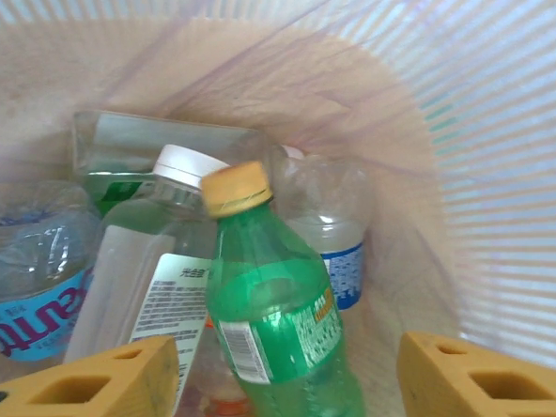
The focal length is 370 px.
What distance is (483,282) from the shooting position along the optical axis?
6.26 inches

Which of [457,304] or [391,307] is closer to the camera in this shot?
[457,304]

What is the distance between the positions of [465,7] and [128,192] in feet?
0.61

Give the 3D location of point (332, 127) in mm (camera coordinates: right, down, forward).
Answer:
(33, -49, 222)

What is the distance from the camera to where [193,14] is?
0.458ft

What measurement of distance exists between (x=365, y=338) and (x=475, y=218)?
11.8 centimetres

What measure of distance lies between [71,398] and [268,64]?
155 millimetres

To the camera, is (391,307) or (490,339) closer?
(490,339)

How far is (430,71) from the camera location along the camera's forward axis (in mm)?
148

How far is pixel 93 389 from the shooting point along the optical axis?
0.07 metres

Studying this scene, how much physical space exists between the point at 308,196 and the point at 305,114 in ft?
0.16

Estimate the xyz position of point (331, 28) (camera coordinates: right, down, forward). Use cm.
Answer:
(2.1, -7.2, 14.9)

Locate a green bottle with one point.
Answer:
[275,308]

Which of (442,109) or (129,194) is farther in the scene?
(129,194)

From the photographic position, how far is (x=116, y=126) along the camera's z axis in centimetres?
20.3

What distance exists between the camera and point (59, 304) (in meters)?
0.17

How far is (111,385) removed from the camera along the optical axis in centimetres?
6.7

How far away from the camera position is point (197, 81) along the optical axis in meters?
0.19
